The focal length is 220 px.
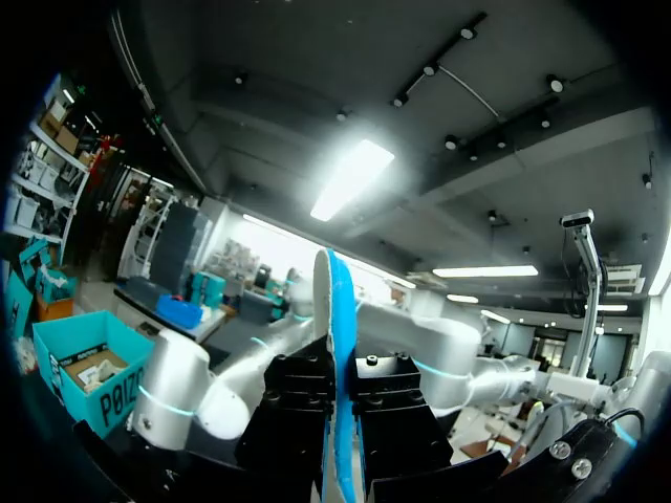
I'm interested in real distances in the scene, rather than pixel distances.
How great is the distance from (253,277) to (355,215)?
108.26 inches

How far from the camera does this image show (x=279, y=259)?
526.7 centimetres

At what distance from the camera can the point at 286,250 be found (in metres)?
5.31

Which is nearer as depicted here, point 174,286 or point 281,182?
point 174,286

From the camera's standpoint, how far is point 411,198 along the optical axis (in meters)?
2.84

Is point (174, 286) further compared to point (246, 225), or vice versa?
point (246, 225)

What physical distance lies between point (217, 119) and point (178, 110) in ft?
2.45

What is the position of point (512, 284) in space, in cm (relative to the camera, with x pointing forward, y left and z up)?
(417.4, -411.6, -65.1)

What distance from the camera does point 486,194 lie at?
7.853 feet

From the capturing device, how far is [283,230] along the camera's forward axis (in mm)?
5247

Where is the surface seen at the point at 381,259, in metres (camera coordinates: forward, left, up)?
(5.258, -0.944, -0.044)

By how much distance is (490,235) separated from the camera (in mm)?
3128

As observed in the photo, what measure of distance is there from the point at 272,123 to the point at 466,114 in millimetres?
2345

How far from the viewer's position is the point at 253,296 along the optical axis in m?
2.13

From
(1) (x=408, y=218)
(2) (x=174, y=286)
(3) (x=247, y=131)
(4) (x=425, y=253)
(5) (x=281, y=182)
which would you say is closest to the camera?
(2) (x=174, y=286)

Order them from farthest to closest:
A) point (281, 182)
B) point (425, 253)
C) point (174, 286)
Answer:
point (425, 253) → point (281, 182) → point (174, 286)

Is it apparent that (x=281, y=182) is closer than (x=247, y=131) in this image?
No

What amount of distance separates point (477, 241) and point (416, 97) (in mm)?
2609

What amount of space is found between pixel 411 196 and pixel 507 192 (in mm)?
1348

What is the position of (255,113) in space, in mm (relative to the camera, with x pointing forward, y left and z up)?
(2378, 1169, 1950)

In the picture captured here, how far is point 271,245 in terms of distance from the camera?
5.26 meters

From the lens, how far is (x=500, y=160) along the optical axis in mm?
1441

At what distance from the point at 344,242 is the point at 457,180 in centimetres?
337.8
